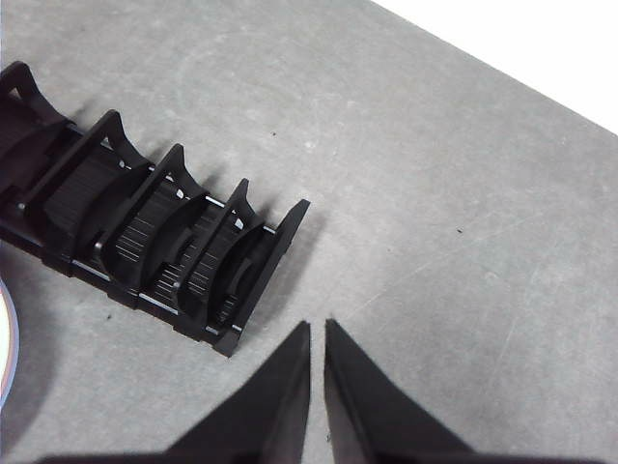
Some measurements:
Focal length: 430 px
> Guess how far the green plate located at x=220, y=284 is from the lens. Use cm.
I don't see any green plate in this image.
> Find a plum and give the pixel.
There isn't a plum in this view.
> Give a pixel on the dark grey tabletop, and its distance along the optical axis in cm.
x=435, y=193, 48.5 cm
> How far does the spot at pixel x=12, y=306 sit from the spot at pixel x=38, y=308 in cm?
2.9 cm
